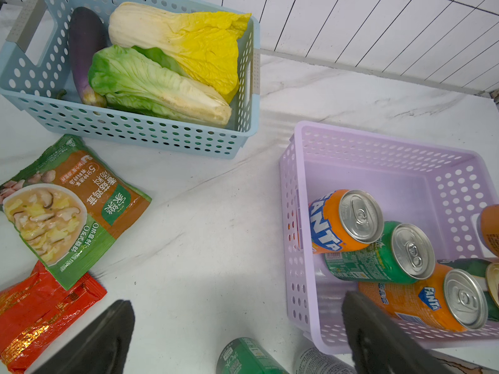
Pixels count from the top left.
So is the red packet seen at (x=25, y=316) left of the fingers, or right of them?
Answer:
I'm going with left.
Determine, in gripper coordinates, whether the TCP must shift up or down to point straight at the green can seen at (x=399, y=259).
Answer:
It's down.
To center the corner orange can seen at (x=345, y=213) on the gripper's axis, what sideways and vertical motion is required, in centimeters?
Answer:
You'd move 12.3 cm right and 3.3 cm down.
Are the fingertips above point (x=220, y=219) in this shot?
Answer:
No.
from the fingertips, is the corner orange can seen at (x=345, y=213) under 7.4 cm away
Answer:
no
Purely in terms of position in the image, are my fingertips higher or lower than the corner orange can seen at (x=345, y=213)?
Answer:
The fingertips are lower in the image.
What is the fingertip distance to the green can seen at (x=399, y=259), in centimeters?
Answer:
About 21.6 cm.
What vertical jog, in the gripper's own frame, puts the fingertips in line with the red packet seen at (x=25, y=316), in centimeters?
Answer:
Go 11.4 cm down.
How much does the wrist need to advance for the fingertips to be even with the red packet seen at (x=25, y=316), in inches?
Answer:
The red packet seen at (x=25, y=316): 2.8 in.
